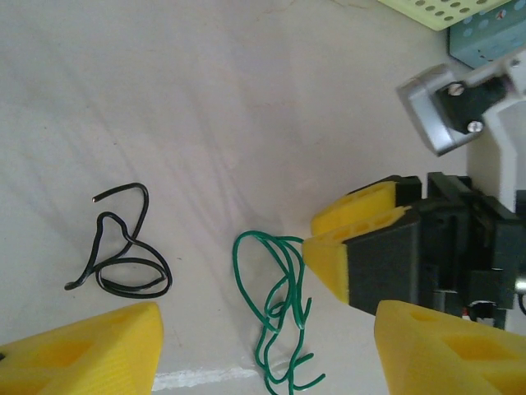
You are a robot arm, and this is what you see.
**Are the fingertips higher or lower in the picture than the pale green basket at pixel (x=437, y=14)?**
lower

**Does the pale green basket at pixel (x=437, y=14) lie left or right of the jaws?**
right

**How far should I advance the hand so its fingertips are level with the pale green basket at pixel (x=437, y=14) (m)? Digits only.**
0.293

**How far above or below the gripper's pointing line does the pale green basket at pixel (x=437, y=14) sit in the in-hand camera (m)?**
0.097 up

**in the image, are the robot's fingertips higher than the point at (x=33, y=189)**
no

